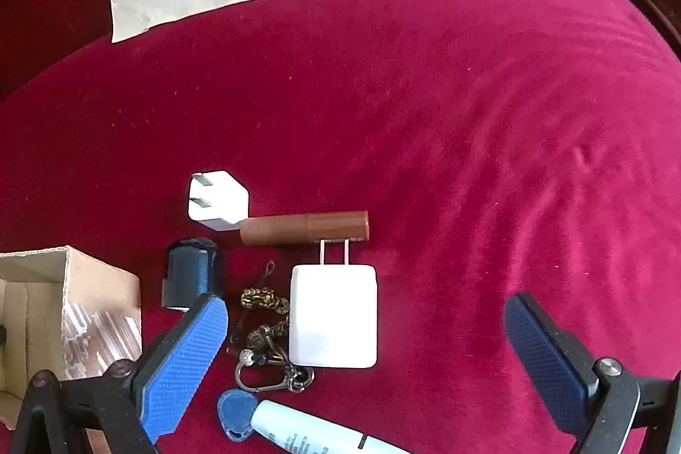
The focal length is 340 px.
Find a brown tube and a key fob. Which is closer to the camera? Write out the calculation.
Brown tube: at (306, 228), depth ~ 17.7 cm
Key fob: at (235, 412), depth ~ 14.6 cm
Comparison: 14.6 < 17.7
Closer: key fob
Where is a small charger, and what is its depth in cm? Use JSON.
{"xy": [217, 201], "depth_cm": 17.0}
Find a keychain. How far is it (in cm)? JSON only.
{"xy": [264, 333], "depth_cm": 15.6}
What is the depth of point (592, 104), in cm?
22.0
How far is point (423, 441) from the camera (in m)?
0.143
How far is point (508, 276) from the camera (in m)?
0.177
